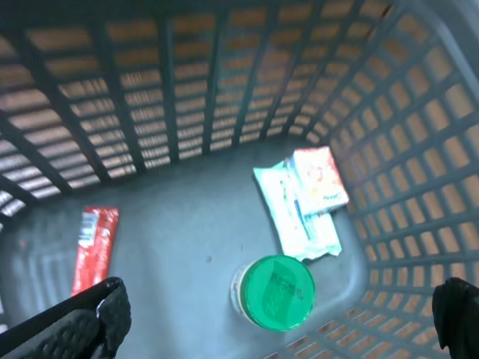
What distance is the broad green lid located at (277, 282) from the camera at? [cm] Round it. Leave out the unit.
29
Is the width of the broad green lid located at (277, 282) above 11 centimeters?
no
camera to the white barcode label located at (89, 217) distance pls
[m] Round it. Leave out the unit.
0.33
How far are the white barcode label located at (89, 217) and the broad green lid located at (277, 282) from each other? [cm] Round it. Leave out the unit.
20
